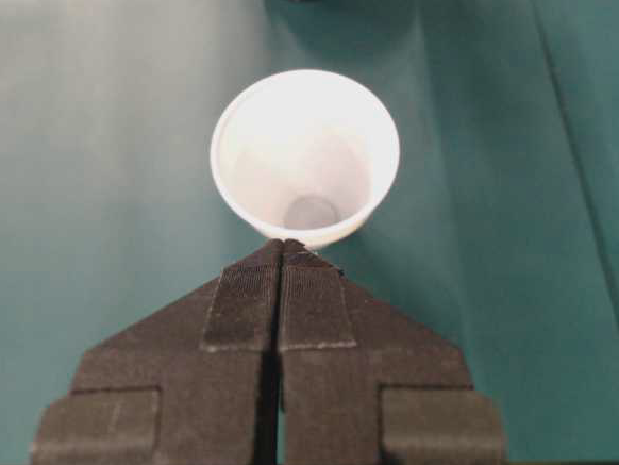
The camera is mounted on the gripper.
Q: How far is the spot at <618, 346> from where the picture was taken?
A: Roughly 12.9in.
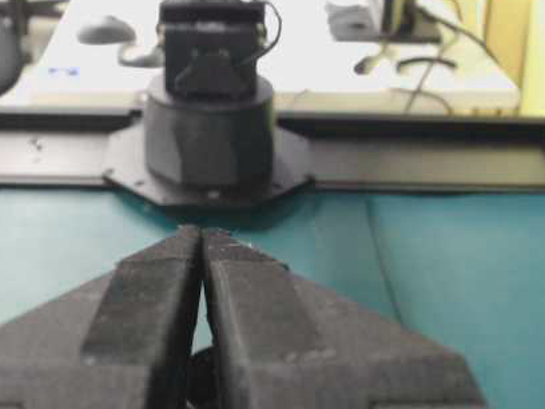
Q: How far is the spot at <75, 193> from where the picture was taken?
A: Roughly 24.9in.
